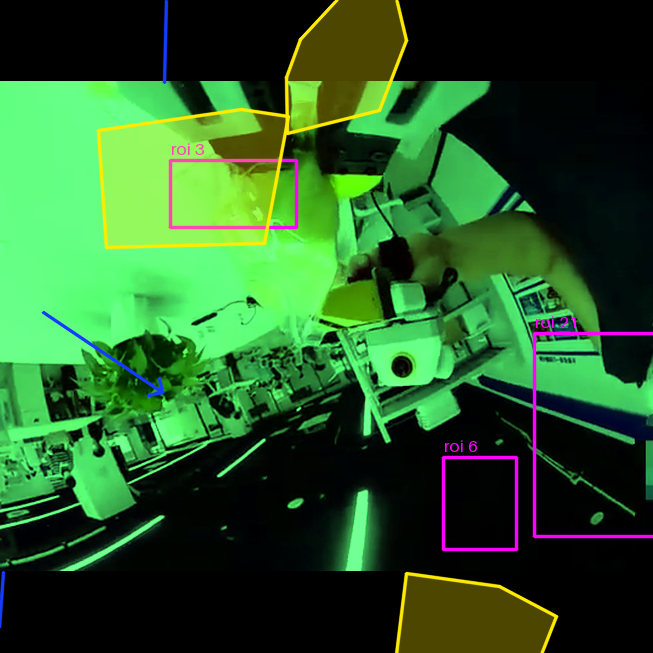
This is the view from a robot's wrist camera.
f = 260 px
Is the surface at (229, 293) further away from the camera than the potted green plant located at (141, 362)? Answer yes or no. yes
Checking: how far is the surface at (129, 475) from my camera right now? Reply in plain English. Looks like 3.68 meters.
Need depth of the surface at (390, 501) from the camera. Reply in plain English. Roughly 2.29 meters.
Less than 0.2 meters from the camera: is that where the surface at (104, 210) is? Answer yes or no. no
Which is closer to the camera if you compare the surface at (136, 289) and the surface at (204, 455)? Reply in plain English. It's the surface at (136, 289).
